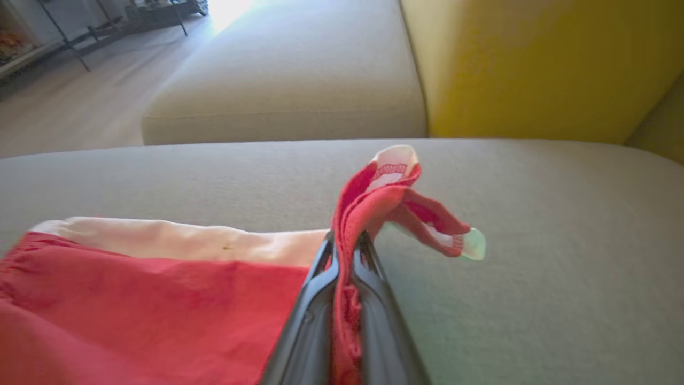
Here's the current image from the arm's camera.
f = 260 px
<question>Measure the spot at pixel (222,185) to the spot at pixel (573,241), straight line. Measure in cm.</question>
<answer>About 32 cm, straight-line.</answer>
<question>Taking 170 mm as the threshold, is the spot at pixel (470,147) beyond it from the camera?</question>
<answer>yes</answer>
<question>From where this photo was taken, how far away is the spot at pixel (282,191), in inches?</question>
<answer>Around 10 in.</answer>
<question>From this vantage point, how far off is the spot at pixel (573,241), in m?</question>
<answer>0.20 m from the camera.</answer>
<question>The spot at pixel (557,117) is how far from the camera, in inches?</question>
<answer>Its depth is about 14 in.</answer>
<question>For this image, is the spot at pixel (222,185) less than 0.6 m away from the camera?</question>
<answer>yes</answer>
